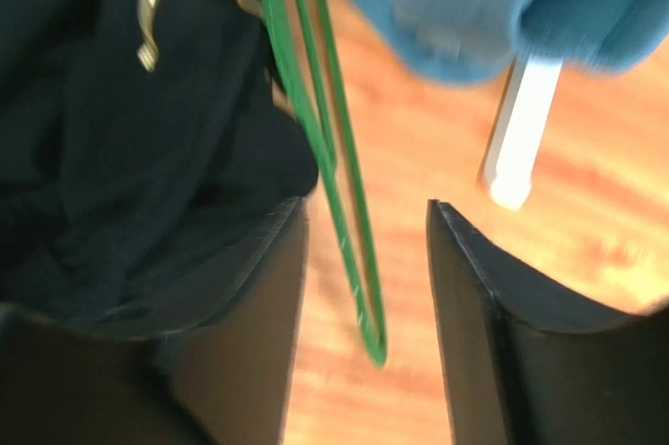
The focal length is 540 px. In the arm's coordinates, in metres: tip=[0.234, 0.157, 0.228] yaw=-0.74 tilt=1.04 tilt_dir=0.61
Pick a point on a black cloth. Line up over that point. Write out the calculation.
Black cloth: pixel (59, 172)
Going straight down, the gripper lands at: (256, 214)
Error right in the picture ≈ -0.089 m
Error up in the picture ≈ 0.015 m
Picture right, in the arm's axes = (cos(yaw), sin(yaw)) = (cos(-0.74), sin(-0.74)) = (0.738, -0.674)
Picture up, in the arm's axes = (-sin(yaw), cos(yaw)) = (0.674, 0.738)
Move = error right × picture right + error up × picture up = -0.089 × (0.738, -0.674) + 0.015 × (0.674, 0.738) = (-0.056, 0.071) m
Target = tip + move = (0.234, 0.157) + (-0.056, 0.071) = (0.178, 0.228) m
Length of the move = √((-0.056)² + 0.071²) = 0.090 m
Lined up already (within 0.02 m)? 0.090 ≥ 0.02, so no
